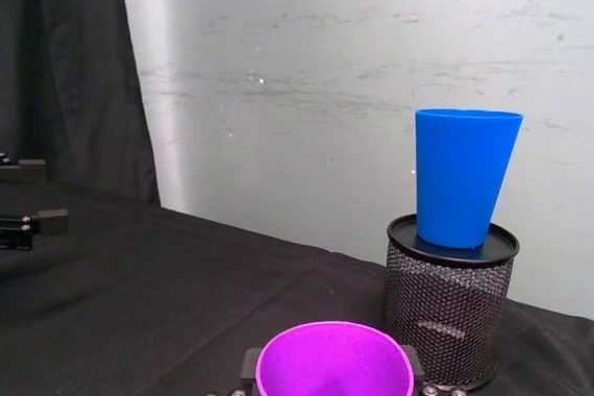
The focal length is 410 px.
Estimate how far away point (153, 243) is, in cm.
49.5
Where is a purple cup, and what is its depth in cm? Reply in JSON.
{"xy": [335, 379], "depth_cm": 16.3}
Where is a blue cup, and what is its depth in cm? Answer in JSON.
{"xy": [464, 145], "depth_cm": 22.9}
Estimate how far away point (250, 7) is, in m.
0.760
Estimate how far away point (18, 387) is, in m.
0.266
